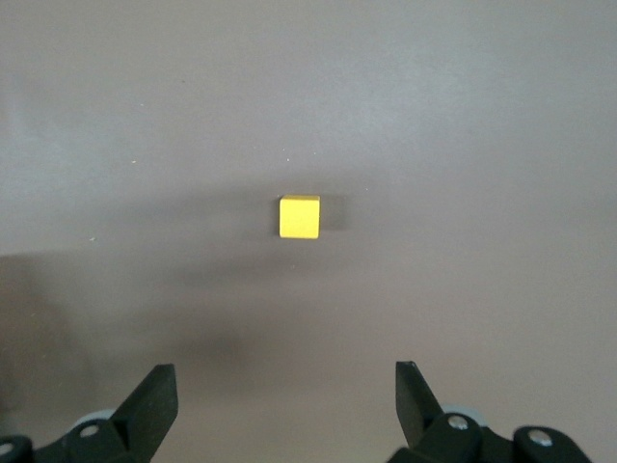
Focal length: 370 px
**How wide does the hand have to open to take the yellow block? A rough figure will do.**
~49 millimeters

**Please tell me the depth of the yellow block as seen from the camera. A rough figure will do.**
~477 millimeters

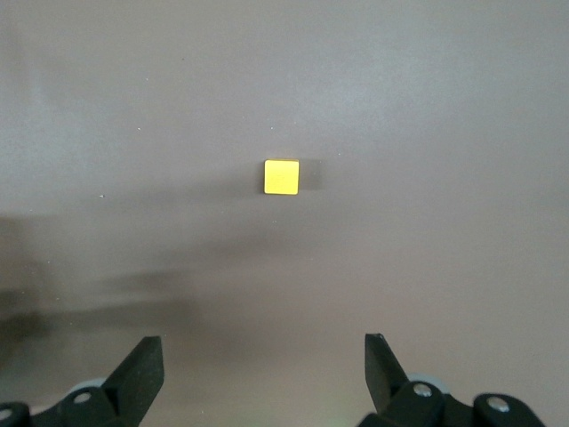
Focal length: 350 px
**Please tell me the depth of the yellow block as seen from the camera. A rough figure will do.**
~516 millimeters

